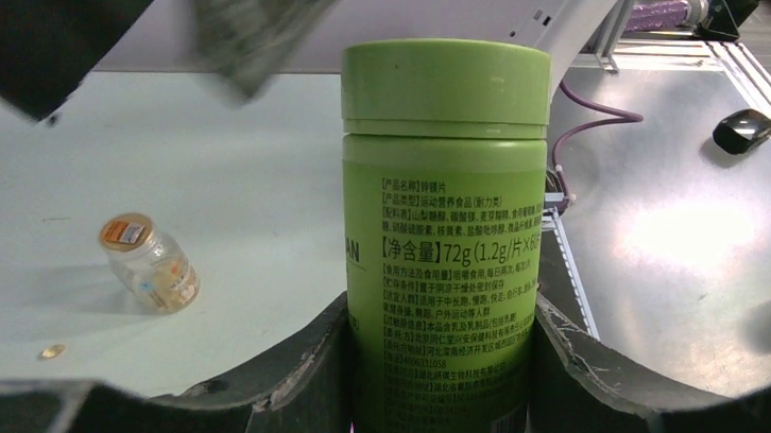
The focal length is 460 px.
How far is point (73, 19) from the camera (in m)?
0.130
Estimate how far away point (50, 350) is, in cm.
38.4
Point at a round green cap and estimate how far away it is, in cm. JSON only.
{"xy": [433, 88], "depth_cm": 8.6}
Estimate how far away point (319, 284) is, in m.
0.450
